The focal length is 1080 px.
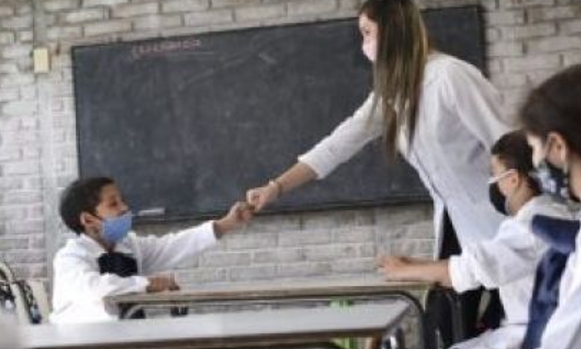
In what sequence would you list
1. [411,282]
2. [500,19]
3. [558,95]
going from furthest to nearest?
[500,19], [411,282], [558,95]

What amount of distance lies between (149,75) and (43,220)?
99 centimetres

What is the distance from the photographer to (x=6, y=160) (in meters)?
5.90

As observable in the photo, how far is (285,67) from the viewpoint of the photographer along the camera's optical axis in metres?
5.55

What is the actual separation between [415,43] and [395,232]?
1.94 metres

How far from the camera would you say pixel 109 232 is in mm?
3878

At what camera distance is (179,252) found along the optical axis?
13.8ft

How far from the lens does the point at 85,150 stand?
5748 mm

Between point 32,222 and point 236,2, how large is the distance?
163 centimetres

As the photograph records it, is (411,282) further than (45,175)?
No

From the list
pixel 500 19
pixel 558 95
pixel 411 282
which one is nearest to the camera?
pixel 558 95

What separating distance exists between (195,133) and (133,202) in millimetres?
487

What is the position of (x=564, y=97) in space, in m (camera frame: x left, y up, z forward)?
(-0.50, 0.14, 1.98)

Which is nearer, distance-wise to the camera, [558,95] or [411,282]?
[558,95]

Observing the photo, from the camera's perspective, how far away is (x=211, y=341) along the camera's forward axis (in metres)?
1.99

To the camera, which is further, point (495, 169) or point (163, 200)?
point (163, 200)

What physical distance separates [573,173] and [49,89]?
4277 millimetres

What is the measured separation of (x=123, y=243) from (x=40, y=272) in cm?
185

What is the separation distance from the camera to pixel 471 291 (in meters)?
3.77

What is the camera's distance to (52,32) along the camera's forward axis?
5857mm

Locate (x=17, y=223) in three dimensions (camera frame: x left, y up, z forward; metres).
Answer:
(1.48, -0.27, 5.87)

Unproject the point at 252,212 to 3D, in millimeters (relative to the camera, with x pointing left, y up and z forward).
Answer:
(143, -143, 4065)

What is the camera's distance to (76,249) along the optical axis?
12.7 feet
